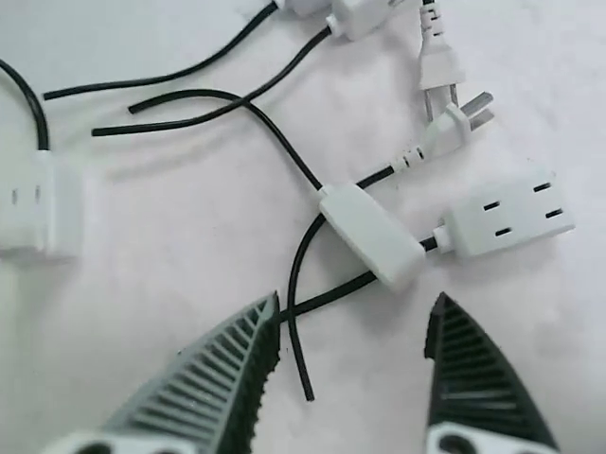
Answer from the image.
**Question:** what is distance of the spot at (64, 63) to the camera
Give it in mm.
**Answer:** I'd estimate 211 mm.

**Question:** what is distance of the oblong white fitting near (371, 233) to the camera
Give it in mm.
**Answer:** I'd estimate 186 mm.

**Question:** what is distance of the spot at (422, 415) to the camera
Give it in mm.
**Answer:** I'd estimate 182 mm.

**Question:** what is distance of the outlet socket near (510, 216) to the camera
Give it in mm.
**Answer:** I'd estimate 184 mm.

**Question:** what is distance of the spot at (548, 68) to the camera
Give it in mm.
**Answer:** I'd estimate 191 mm.

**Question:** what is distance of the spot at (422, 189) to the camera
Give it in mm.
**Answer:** I'd estimate 190 mm.

